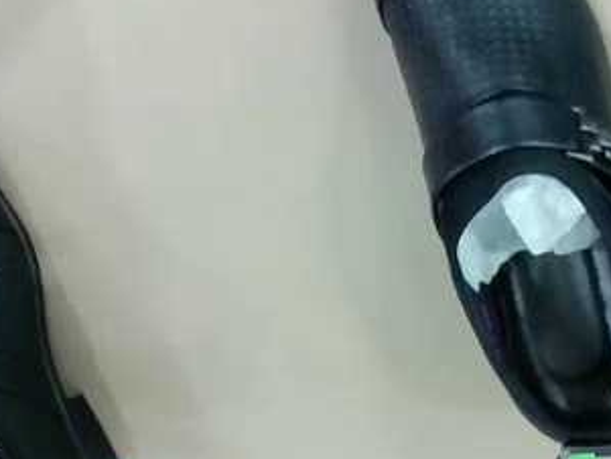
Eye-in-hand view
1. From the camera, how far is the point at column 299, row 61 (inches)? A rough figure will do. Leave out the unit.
14
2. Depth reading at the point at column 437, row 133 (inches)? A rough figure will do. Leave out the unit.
11
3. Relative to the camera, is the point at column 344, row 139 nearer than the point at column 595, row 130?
Nope
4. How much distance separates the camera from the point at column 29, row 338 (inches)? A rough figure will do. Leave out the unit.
17
